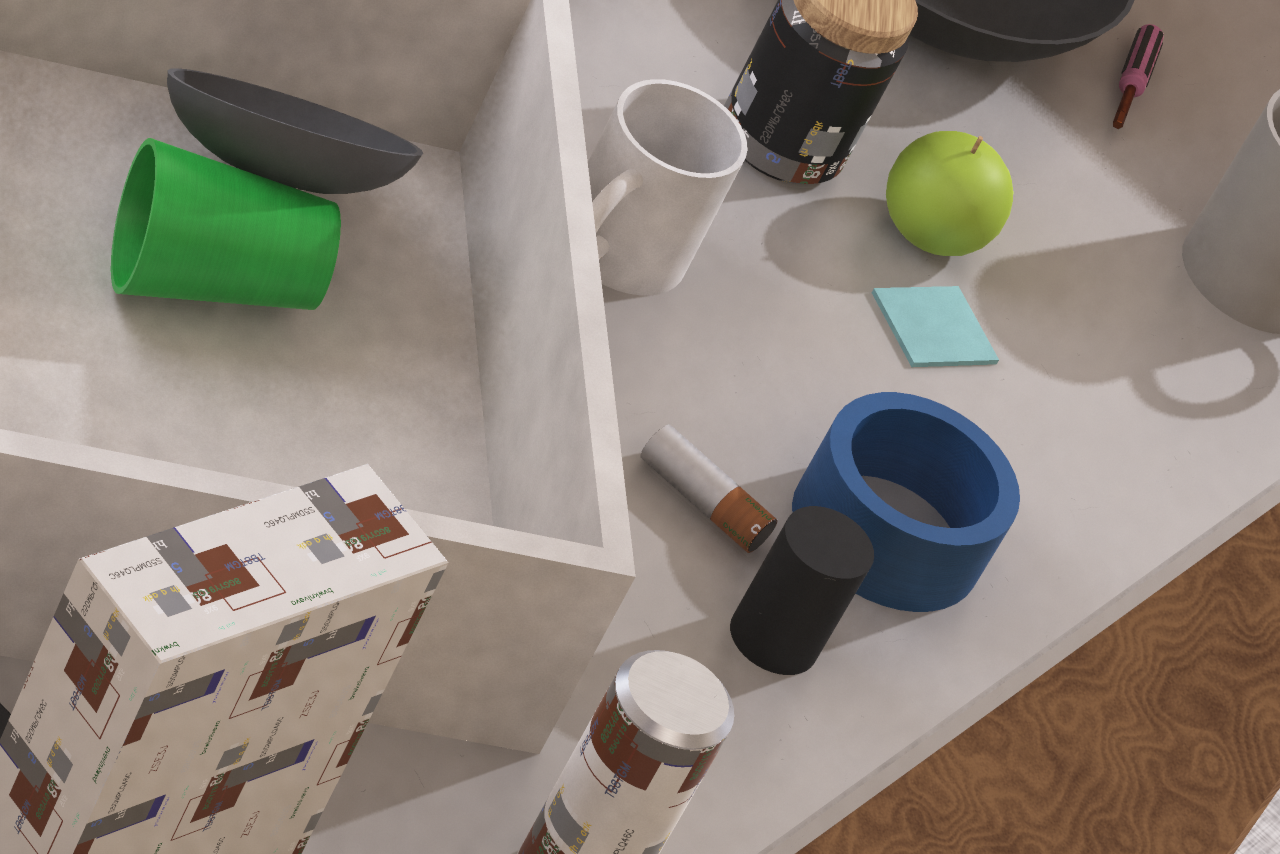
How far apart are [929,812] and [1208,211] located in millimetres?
807

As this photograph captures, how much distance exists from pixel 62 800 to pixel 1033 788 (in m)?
1.412

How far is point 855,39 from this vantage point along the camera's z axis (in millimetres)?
2537

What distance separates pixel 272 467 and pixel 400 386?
0.096m

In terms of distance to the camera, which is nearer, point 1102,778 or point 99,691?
point 99,691

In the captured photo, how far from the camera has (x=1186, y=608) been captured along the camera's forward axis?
317.8cm

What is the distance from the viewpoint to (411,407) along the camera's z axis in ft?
7.818

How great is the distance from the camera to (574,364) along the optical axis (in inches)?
89.71

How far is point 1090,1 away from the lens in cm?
276.5

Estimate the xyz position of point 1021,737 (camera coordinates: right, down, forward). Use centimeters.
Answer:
(24.7, 20.1, 330.2)

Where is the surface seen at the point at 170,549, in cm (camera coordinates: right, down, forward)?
(-18.0, 4.7, 195.9)

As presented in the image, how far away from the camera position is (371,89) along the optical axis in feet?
8.168

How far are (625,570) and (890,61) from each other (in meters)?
0.464

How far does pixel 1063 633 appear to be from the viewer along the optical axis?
244.5cm

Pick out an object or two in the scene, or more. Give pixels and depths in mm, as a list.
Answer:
- tile [935, 326]: 2565 mm
- battery [708, 488]: 2397 mm

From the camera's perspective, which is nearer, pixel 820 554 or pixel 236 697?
pixel 236 697

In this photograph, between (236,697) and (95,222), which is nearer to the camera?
(236,697)

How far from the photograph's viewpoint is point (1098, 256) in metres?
2.660
